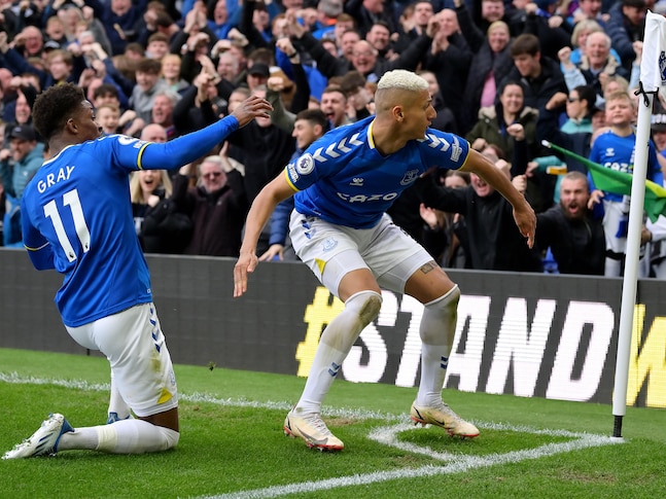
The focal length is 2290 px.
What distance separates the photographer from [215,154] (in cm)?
2648

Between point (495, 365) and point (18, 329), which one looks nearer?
point (495, 365)

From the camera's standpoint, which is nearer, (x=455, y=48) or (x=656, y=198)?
(x=656, y=198)

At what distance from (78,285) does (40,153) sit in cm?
1565

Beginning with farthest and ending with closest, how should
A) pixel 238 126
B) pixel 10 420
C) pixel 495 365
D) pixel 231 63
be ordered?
pixel 231 63 → pixel 495 365 → pixel 10 420 → pixel 238 126

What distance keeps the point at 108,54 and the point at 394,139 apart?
21845 mm

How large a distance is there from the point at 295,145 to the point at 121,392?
11983 millimetres

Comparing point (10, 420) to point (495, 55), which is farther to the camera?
point (495, 55)

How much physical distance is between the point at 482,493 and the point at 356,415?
15.9 feet

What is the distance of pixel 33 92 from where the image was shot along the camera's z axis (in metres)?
31.7

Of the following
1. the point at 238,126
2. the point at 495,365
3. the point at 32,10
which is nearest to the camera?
the point at 238,126

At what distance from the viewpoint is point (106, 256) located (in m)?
13.0

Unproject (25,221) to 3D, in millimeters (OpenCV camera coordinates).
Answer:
(-1835, -166, 13658)

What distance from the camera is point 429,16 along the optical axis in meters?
26.8

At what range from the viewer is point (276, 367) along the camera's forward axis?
21.9 m

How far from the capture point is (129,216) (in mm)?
13223

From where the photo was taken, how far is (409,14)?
29.1m

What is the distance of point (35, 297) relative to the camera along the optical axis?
82.2 feet

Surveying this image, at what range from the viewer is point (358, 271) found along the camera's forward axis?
46.0 ft

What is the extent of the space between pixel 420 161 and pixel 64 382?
635cm

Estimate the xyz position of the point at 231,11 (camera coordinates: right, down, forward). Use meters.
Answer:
(-1.48, -3.46, 33.31)

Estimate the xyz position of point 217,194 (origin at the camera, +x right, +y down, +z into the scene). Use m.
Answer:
(-1.24, -0.59, 24.65)

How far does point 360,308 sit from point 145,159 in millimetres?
1818
